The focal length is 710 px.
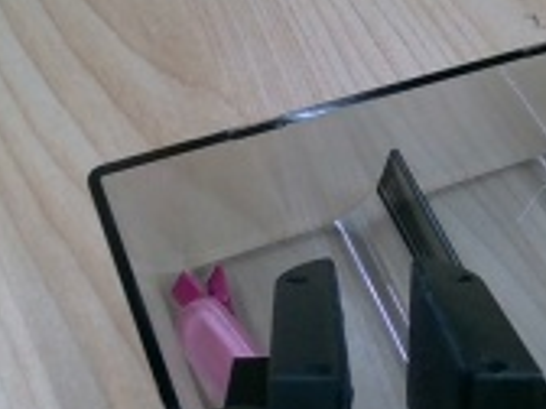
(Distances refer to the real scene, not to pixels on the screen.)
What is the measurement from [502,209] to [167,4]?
109mm

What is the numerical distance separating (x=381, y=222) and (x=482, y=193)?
0.030 m

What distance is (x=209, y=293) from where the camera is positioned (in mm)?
149

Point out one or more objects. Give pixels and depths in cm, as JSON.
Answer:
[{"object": "box", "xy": [355, 105], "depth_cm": 13.2}, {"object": "thin dark strip", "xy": [414, 215], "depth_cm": 15.5}]

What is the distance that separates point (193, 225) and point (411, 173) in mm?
53

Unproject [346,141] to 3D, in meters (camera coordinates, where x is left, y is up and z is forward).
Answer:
(-0.015, 0.012, 0.141)

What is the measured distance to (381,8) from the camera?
21.1cm

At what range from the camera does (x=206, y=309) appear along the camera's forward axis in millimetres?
140

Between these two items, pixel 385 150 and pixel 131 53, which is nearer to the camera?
pixel 385 150

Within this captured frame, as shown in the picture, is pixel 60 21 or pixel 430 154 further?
pixel 60 21

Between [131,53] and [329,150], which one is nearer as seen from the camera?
[329,150]

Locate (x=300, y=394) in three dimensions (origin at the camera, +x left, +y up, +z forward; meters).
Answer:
(-0.003, -0.020, 0.074)

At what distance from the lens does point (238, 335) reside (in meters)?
0.132

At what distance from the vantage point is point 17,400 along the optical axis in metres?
0.147

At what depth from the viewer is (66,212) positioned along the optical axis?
0.171 metres

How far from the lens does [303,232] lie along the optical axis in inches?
6.64

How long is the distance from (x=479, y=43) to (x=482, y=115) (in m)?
0.061

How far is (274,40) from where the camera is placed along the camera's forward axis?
0.202 meters
